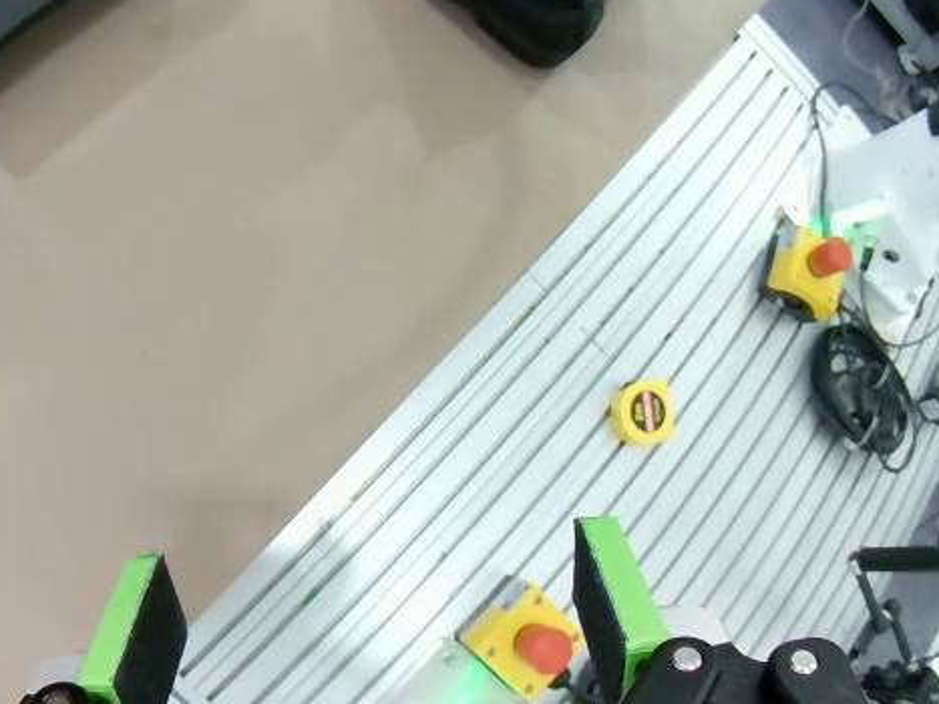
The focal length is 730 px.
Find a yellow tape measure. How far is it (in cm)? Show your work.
Position in the image: (644, 409)
Edge pixels: (638, 380), (645, 444)
Size in pixels = √((645 - 638)² + (444 - 380)²) = 64 px
Actual size ≈ 6.0 cm
Depth = focal length · actual size / size in pixels = 730 · 6.0 / 64 = 68.4 cm
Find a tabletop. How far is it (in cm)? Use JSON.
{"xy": [222, 294], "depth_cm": 47.3}
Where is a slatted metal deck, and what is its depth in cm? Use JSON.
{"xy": [684, 254], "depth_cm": 70.8}
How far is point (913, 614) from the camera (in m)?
0.629
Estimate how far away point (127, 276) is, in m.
0.463
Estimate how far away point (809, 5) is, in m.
1.900
